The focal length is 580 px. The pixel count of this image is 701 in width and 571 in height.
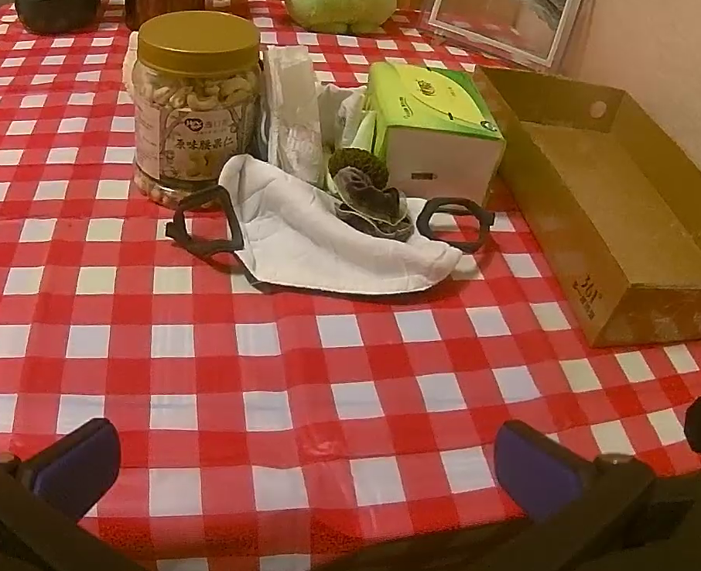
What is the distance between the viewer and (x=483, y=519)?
0.986ft

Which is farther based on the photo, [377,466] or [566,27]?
[566,27]

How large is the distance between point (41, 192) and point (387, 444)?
1.142 feet

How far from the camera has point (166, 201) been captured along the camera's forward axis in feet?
1.473

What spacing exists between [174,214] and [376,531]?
262 millimetres

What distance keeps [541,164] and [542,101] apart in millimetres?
210

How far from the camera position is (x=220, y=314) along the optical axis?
383mm

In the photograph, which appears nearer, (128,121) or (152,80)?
(152,80)

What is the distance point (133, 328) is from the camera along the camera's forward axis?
359 mm

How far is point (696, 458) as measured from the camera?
34.7 cm

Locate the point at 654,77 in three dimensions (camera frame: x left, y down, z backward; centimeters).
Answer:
(-38.7, -25.9, -62.5)

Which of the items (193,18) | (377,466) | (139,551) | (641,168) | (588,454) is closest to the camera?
(139,551)

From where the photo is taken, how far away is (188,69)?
0.374 meters

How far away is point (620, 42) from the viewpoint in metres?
0.680

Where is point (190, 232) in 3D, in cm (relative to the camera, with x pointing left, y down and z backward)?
(12.4, -4.1, -43.6)

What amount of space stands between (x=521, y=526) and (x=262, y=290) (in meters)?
0.233

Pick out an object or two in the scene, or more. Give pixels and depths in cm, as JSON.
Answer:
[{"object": "white face mask", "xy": [324, 228], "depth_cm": 41.7}, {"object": "white packet", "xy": [293, 112], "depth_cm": 43.9}, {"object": "empty cardboard box", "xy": [634, 205], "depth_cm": 56.6}, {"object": "cashew jar", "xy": [198, 104], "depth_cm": 39.3}, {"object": "green tissue box", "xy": [432, 124], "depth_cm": 43.9}]

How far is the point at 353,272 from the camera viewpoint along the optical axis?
41.6cm
